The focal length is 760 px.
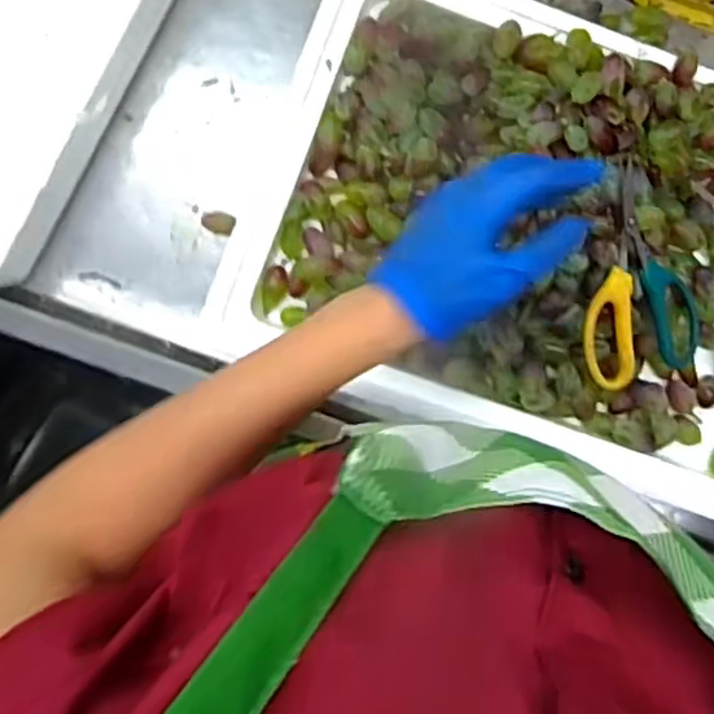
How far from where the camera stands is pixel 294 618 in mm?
223

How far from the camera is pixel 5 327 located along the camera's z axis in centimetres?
57.6

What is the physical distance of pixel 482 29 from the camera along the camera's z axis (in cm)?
49.0

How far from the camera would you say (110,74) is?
0.531 metres

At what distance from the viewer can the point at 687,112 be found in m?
0.491

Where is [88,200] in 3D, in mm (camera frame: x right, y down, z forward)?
(-183, -120, 579)

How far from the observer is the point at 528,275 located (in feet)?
1.618

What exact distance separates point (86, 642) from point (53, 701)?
0.80 inches

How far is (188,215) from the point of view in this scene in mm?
573

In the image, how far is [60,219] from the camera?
0.573 m

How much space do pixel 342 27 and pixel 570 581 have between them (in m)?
0.396

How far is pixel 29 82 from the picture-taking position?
0.554 metres

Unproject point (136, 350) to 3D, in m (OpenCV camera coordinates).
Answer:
(-0.147, -0.013, 0.588)

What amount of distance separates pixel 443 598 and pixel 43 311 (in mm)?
425

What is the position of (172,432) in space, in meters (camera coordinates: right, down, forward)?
(-0.078, 0.029, 0.384)
